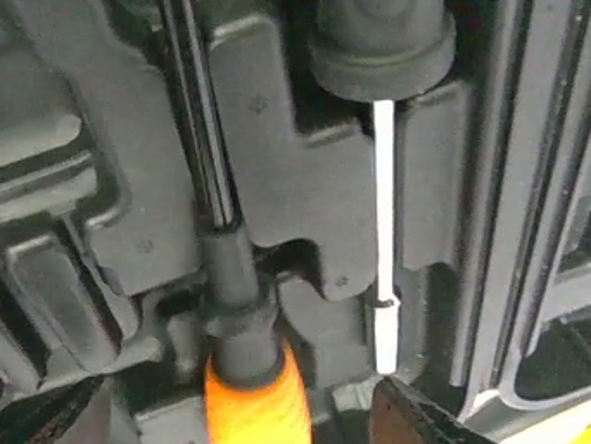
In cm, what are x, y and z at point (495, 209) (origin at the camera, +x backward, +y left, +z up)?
(-15.6, -4.4, 0.2)

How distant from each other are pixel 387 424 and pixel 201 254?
51mm

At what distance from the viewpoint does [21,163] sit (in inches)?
4.84

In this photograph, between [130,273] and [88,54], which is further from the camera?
[130,273]

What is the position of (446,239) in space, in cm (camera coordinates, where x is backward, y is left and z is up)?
(-16.6, -3.6, -0.4)

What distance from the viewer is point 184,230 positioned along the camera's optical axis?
133mm

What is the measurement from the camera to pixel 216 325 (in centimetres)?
15.3

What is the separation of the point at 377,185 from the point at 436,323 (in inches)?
2.68

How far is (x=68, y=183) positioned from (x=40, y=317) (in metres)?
0.034

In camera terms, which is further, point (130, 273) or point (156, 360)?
point (156, 360)

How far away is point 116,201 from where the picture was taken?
0.123 meters

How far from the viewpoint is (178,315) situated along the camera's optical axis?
0.535 ft

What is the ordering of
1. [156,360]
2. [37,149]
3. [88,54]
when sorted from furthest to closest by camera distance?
[156,360], [37,149], [88,54]

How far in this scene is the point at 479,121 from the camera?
13.9 centimetres

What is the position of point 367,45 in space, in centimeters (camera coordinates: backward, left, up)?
(-11.5, -1.1, 2.8)

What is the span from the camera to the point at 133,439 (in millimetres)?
194

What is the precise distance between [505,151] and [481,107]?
12 mm

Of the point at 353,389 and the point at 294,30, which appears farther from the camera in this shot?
the point at 353,389

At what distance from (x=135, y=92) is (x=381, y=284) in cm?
8.6

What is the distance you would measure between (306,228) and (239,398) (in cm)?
5.1

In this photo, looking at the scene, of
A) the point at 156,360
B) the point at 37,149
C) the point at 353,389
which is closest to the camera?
the point at 37,149

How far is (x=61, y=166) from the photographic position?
0.408ft

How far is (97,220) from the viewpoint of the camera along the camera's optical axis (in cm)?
12.4
